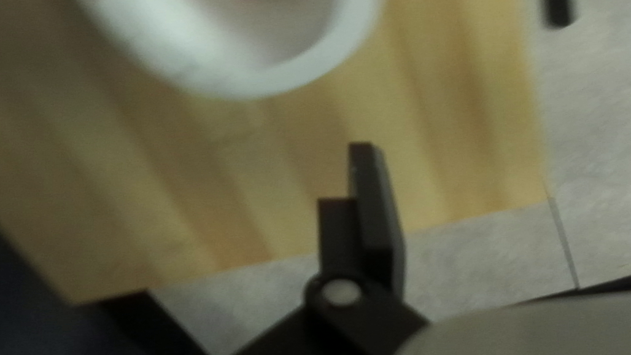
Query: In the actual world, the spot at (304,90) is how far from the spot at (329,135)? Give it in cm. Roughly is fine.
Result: roughly 2 cm
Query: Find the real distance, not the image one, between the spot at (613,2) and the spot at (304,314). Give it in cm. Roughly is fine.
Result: roughly 32 cm
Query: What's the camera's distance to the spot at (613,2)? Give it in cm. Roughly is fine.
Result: roughly 35 cm
